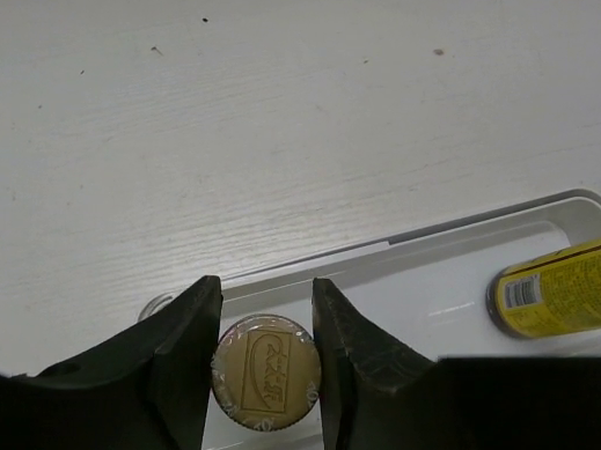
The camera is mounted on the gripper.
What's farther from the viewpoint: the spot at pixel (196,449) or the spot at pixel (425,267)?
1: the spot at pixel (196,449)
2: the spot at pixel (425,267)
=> 2
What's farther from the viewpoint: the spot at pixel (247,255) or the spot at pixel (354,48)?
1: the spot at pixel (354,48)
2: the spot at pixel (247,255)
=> 1
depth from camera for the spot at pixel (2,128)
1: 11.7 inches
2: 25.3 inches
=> 1
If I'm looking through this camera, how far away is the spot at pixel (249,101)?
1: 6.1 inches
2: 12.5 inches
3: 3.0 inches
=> 2
